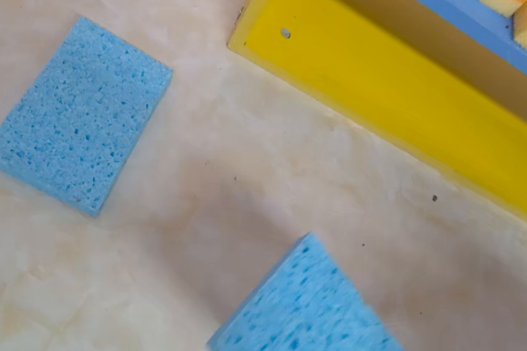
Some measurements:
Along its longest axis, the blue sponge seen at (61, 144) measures 5 inches.
